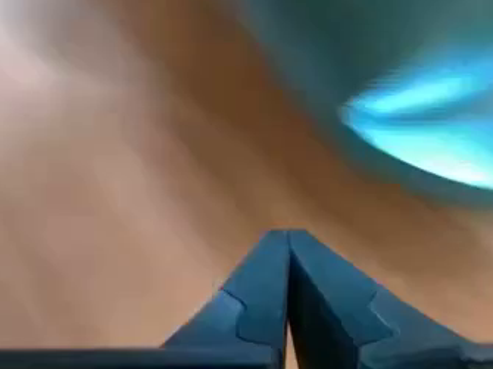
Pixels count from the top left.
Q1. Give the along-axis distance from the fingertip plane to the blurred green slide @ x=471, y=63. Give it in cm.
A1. About 5.9 centimetres along the axis.

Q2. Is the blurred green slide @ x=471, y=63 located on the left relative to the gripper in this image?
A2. No.

